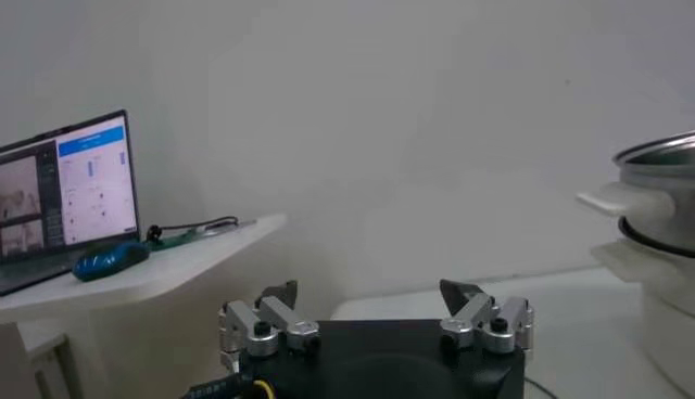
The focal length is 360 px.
In camera coordinates, pixel (546, 371) has a depth of 39.9 centimeters.
By my estimate, pixel (283, 16) is 68.1 centimeters from the camera.
Checking pixel (611, 221) against pixel (171, 378), the one with less depth is pixel (611, 221).
The distance from the camera to pixel (606, 351) comes out to 40.7 centimeters.
The distance between the lens and pixel (303, 130) is 71.0 centimeters.
The distance from the camera to pixel (74, 194) comes out to 69.4 centimeters.
Taking depth into account, pixel (283, 16) and pixel (546, 371) are 70.5 centimeters apart.
